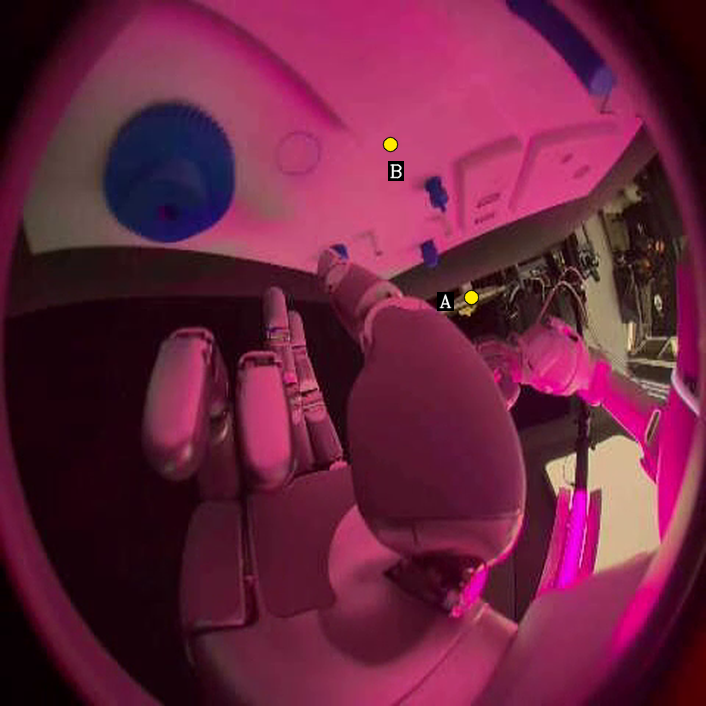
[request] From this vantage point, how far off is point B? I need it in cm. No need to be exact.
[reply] ~9 cm
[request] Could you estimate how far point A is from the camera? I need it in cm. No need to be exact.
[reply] ~135 cm
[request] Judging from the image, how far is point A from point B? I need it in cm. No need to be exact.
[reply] ~160 cm
